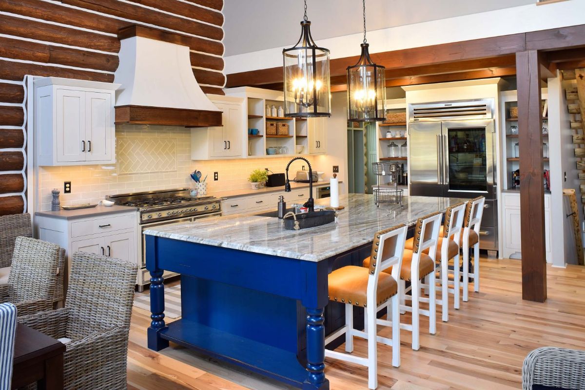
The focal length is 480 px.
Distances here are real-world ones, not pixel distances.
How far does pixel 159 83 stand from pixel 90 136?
40.3 inches

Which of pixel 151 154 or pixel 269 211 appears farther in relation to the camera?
pixel 151 154

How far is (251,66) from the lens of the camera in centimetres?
678

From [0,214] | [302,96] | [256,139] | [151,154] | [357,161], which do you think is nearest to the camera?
[302,96]

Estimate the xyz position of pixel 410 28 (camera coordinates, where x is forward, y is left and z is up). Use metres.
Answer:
(5.38, -1.31, 1.86)

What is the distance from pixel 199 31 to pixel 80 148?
2762 millimetres

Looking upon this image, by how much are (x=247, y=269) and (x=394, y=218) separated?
153cm

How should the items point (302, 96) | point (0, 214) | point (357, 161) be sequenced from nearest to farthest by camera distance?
point (302, 96) < point (0, 214) < point (357, 161)

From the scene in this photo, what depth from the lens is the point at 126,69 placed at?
5406 mm

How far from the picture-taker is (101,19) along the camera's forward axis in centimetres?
542

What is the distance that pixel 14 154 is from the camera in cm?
471

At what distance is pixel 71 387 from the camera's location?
2105mm

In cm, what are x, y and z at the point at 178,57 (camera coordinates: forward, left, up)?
(585, 138, 167)

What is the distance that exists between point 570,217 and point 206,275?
5490 millimetres

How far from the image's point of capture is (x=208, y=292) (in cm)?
371

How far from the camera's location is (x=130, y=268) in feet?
7.86

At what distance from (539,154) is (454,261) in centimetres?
136

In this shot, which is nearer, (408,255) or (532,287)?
(408,255)

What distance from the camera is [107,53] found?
5492 millimetres

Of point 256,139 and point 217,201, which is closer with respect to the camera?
point 217,201

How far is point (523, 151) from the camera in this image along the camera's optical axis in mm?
4742

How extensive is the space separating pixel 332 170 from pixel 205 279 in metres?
5.79

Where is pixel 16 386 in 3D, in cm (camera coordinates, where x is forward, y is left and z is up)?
(175, 101, -70)
